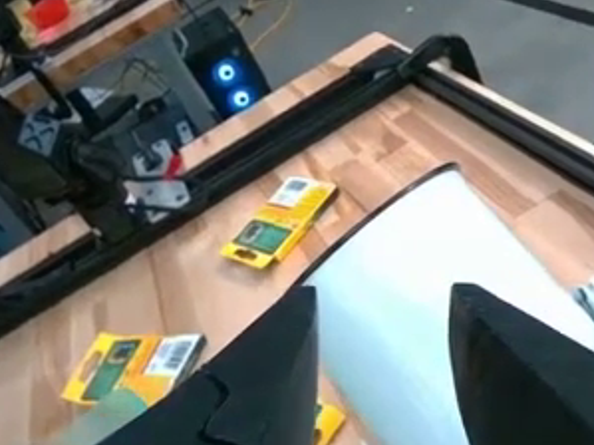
Q: As seen in the photo, which lies farther from the camera: the surface at x=535, y=424 or the surface at x=297, y=122?
A: surface at x=297, y=122
Q: As seen in the photo, which lies farther from the camera: the surface at x=249, y=72 or the surface at x=513, y=277?
A: surface at x=249, y=72
Q: As seen in the photo, which lies farther from the camera: the surface at x=193, y=368 or the surface at x=571, y=56?
A: surface at x=571, y=56
Q: How far is the surface at x=350, y=24 located from the surface at x=571, y=56? I need it in cm. Number only.
A: 139.8
